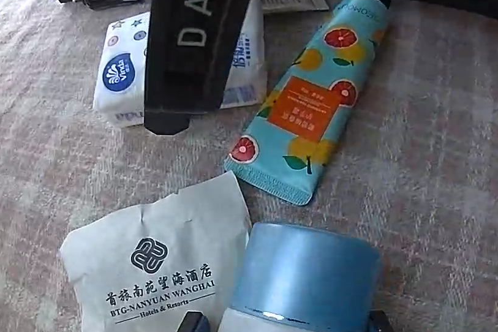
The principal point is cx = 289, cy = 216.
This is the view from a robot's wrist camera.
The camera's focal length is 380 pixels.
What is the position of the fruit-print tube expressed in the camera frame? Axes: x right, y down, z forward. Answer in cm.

(-0.1, -2.7, 14.3)

